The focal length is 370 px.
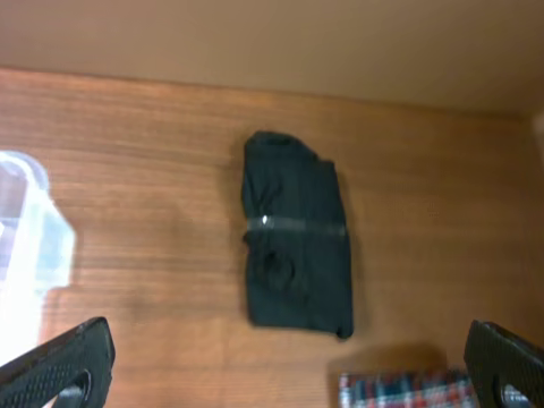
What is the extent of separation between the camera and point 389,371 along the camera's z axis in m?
0.409

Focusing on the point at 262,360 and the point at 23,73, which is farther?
the point at 23,73

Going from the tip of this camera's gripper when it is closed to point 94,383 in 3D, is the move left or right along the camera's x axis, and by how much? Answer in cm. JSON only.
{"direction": "left", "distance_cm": 4.8}

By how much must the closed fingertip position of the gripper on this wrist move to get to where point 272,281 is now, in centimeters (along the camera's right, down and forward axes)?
(-0.5, 4.3, 27.6)

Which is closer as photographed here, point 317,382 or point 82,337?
point 82,337

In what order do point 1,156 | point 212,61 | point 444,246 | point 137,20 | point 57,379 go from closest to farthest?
point 57,379, point 1,156, point 137,20, point 212,61, point 444,246

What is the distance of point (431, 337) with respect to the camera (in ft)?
1.411

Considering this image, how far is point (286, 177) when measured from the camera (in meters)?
0.409

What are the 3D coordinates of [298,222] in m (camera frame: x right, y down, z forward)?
(0.029, 0.020, 0.389)

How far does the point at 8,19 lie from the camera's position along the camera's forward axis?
14.31 inches

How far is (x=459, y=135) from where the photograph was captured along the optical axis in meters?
0.534

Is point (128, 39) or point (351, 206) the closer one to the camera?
point (128, 39)

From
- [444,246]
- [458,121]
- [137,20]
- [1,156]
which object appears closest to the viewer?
[1,156]

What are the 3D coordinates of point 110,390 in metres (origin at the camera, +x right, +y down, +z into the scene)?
(-0.153, 0.178, 0.361)

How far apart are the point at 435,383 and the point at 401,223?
0.623 feet

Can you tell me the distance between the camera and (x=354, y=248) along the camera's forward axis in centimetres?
44.7

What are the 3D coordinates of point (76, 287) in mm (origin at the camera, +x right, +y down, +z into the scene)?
(-196, 84, 384)

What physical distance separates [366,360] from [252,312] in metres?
0.144

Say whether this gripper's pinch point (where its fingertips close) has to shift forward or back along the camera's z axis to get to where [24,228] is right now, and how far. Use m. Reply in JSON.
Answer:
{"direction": "forward", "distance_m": 0.181}

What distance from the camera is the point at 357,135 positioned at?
1.638ft

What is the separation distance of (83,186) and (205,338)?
21.1cm

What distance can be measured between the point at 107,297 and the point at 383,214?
13.11 inches

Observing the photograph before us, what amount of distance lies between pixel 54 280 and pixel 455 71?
52.4 cm

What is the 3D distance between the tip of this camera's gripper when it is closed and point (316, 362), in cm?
33.7

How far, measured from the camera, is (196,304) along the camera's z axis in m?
0.397

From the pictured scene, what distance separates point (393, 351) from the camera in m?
0.417

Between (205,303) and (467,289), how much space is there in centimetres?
32.9
